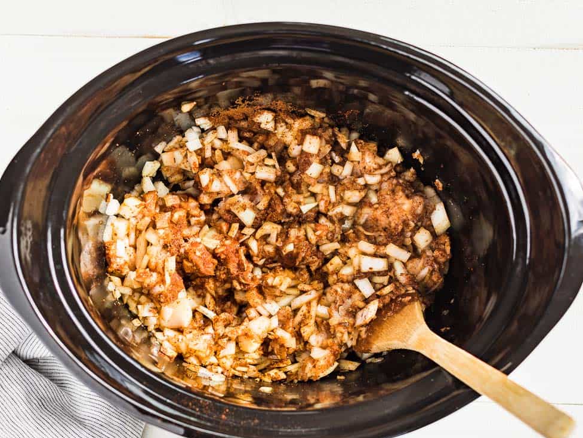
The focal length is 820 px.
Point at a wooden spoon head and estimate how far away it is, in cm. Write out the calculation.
Pixel: (393, 330)
Edge pixels: (355, 351), (423, 313)
Size in pixels = sqrt((423 - 355)**2 + (351 - 313)**2) = 78 px
Real size ~ 5.1 cm
Distance from the camera = focal length * real size / size in pixels = 820 * 5.1 / 78 = 53.6 cm
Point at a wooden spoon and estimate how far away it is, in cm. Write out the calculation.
Pixel: (463, 370)
Edge pixels: (373, 320), (571, 430)
Size in pixels = sqrt((571 - 373)**2 + (430 - 320)**2) = 227 px
Real size ~ 13.2 cm
Distance from the camera = focal length * real size / size in pixels = 820 * 13.2 / 227 = 47.7 cm
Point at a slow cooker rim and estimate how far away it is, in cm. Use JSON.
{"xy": [187, 40], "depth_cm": 49.2}
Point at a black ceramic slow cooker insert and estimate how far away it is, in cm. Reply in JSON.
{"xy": [398, 109], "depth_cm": 53.6}
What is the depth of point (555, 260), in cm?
48.6
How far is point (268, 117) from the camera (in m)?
0.567
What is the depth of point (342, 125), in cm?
57.8
